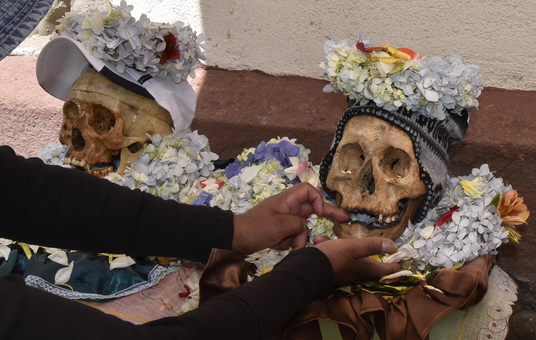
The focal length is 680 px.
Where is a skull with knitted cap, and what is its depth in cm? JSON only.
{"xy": [392, 134], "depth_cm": 84.7}
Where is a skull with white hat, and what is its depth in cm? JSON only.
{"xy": [118, 85], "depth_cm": 100.7}
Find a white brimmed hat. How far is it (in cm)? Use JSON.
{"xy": [144, 84], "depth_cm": 100.3}
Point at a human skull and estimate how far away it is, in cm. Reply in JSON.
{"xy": [375, 179], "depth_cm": 84.5}
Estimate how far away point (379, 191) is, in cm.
84.5
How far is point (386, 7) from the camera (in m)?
1.15
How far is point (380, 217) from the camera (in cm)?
84.3
